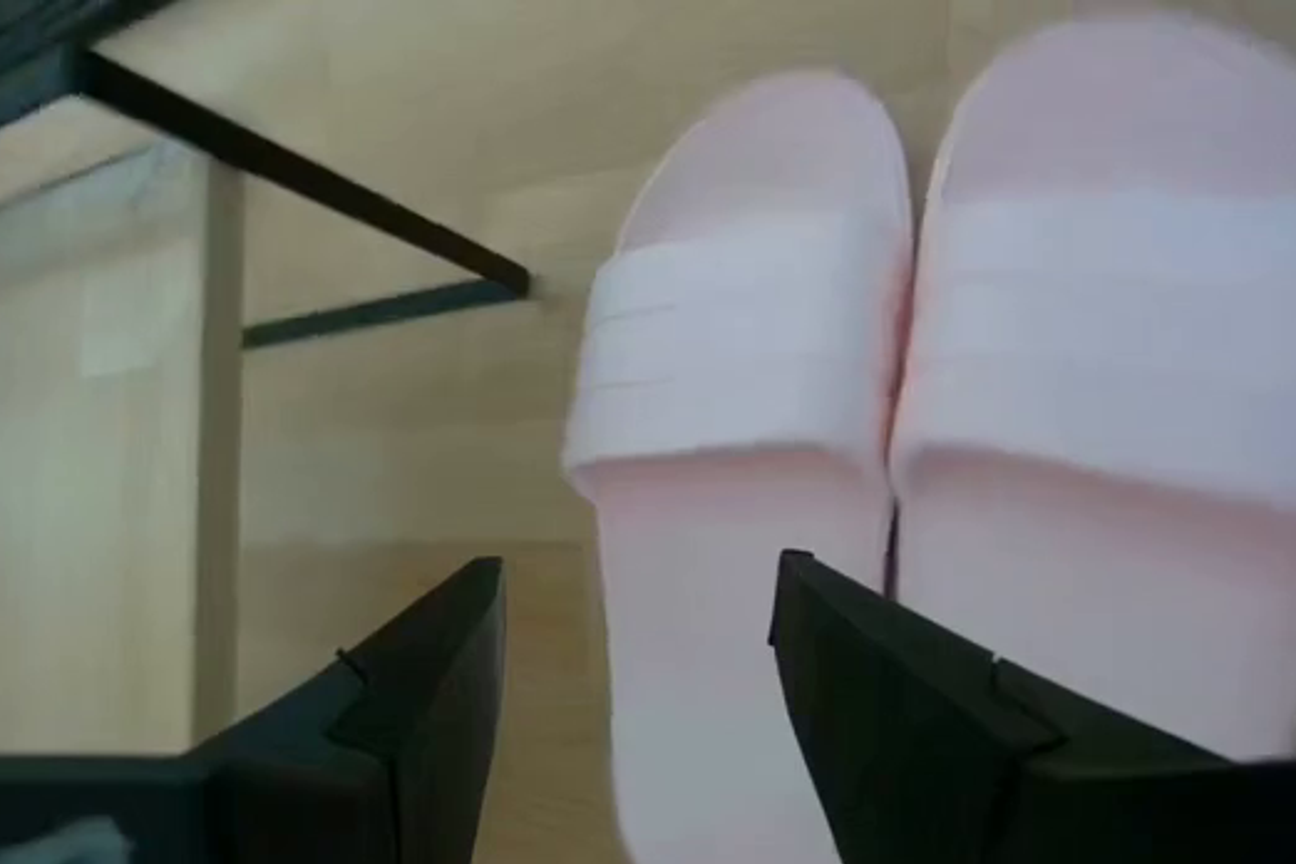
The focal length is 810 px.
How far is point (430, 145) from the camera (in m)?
0.337
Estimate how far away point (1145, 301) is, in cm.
17.0
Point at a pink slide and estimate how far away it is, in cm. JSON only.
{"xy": [741, 336], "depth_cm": 20.9}
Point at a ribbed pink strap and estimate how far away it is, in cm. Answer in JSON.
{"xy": [1133, 319], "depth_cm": 17.0}
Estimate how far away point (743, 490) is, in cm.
23.5
